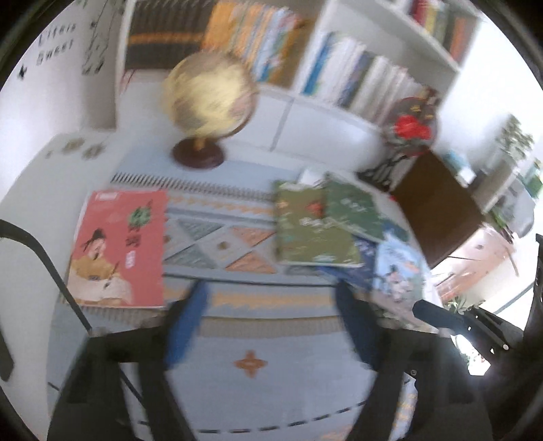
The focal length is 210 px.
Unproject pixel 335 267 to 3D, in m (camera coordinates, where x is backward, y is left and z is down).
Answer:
(-0.373, -0.125, 0.077)

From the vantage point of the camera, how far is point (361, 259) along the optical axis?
40.0 centimetres

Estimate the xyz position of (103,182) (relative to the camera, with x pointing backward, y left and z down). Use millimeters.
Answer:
(-339, 357, -94)

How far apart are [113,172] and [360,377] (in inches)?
24.85

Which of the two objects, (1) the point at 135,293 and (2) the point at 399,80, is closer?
(1) the point at 135,293

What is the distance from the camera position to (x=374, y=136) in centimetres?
56.5

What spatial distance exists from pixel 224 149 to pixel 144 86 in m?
0.303

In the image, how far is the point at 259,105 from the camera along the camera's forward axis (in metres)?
0.492

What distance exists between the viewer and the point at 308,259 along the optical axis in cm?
36.2

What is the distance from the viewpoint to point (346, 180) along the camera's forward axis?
0.622 m

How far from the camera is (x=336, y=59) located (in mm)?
420

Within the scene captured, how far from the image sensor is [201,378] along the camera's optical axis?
8.00 inches

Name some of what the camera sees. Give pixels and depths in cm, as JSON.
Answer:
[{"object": "patterned cloth", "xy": [250, 394], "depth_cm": 20.7}, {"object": "brown panel", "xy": [438, 203], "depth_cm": 51.1}, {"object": "red book", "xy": [118, 247], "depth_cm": 26.1}, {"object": "globe", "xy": [209, 92], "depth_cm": 29.5}, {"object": "dark green book", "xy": [353, 210], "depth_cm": 48.4}, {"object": "pale blue picture book", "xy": [397, 268], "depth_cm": 40.6}]

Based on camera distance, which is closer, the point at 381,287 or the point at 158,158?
the point at 381,287

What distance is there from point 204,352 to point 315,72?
0.667 meters

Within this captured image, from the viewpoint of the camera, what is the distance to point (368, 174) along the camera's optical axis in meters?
0.652

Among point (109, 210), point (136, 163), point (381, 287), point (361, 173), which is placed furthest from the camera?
point (361, 173)

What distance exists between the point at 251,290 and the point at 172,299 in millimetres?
120
